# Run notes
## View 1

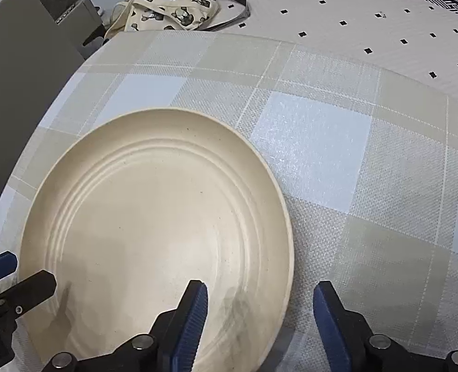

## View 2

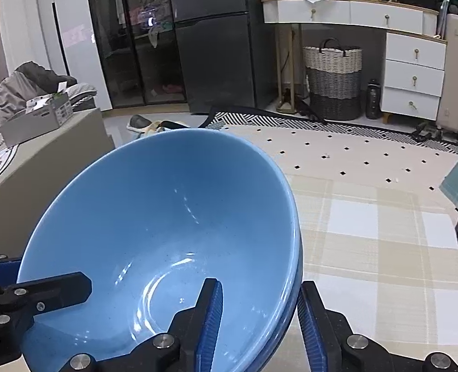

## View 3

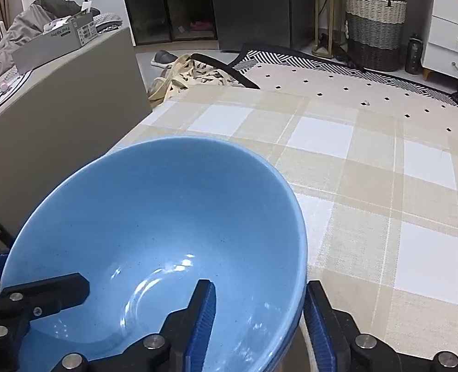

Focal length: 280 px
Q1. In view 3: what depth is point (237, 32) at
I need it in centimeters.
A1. 159.8 cm

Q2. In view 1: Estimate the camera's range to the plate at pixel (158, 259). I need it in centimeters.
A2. 17.2 cm

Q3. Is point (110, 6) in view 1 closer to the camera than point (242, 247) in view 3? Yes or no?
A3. no

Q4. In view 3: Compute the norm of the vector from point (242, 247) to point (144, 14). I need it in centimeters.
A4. 228.6 cm

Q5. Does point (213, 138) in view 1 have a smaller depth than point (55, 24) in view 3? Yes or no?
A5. yes

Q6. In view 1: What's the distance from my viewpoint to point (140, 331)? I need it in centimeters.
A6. 15.6 cm

